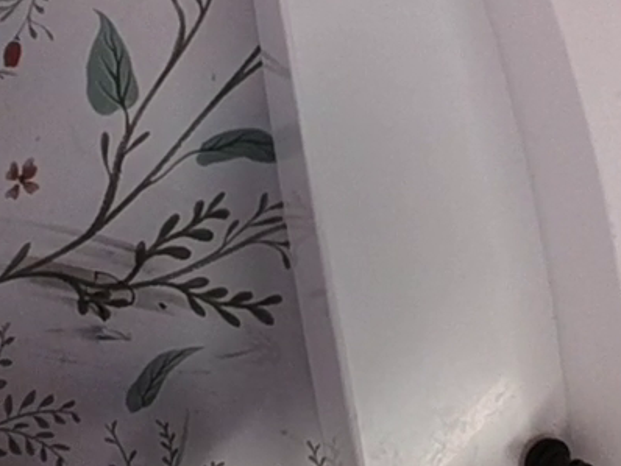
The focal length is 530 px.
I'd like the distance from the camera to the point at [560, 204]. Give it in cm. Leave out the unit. 15.2
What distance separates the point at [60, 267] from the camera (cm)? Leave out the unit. 12.8
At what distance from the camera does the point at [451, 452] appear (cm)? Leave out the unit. 14.0
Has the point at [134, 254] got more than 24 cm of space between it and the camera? Nope
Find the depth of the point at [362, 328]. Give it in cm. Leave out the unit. 14.0
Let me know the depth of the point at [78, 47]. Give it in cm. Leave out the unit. 13.6
